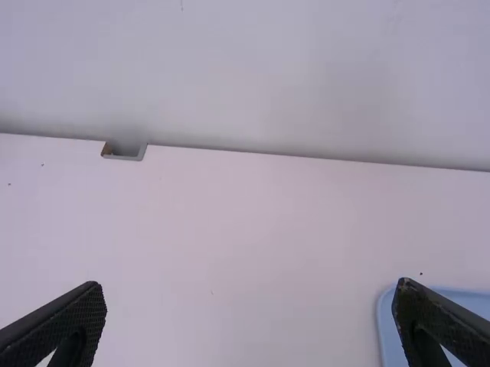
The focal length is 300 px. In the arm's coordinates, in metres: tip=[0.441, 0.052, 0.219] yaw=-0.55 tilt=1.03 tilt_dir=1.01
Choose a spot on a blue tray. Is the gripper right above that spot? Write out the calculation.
Blue tray: pixel (477, 302)
Where the gripper would land: (246, 356)
Error right in the picture ≈ 0.264 m
Error up in the picture ≈ 0.052 m
Picture right, in the arm's axes = (cos(yaw), sin(yaw)) = (cos(-0.55), sin(-0.55)) = (0.853, -0.523)
Picture up, in the arm's axes = (-sin(yaw), cos(yaw)) = (0.523, 0.853)
Move = error right × picture right + error up × picture up = 0.264 × (0.853, -0.523) + 0.052 × (0.523, 0.853) = (0.252, -0.094) m
Target = tip + move = (0.441, 0.052) + (0.252, -0.094) = (0.693, -0.042) m
Distance to move = √(0.252² + (-0.094)²) = 0.269 m
Lined up (within 0.02 m)? 0.269 ≥ 0.02, so no
